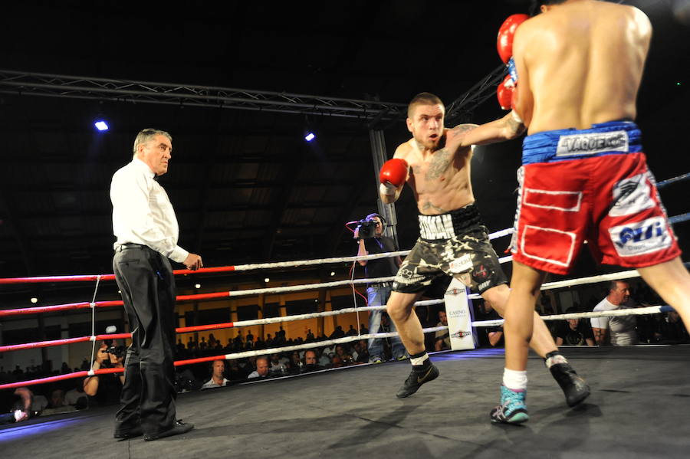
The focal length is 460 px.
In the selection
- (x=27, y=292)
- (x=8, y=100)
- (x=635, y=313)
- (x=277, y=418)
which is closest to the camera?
(x=277, y=418)

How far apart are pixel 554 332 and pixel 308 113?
518cm

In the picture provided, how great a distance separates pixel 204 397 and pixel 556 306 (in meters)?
14.2

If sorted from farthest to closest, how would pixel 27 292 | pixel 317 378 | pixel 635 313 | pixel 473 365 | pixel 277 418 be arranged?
pixel 27 292
pixel 317 378
pixel 473 365
pixel 635 313
pixel 277 418

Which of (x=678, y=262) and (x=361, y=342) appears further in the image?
(x=361, y=342)

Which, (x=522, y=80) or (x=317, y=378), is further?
(x=317, y=378)

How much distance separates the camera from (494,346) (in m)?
4.38

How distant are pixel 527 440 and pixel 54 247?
1332 cm

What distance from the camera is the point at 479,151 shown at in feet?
31.4

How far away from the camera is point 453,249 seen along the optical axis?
2090 millimetres

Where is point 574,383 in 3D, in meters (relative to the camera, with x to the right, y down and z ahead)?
(0.79, 0.53, 1.58)

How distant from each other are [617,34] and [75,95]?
23.5 feet

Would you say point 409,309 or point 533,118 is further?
point 409,309

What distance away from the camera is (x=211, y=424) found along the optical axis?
2.13m

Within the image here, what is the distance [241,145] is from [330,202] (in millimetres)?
3501

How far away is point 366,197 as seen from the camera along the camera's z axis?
1294 centimetres

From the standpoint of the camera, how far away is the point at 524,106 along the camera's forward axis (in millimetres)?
1485

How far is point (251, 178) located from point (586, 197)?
10532mm

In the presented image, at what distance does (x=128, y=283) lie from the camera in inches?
82.3

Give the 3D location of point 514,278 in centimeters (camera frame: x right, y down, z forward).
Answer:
(54, 16, 147)

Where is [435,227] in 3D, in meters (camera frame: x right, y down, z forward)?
(0.42, -0.01, 2.15)

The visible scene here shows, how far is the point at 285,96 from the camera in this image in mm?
7523

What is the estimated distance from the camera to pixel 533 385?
2.02 m
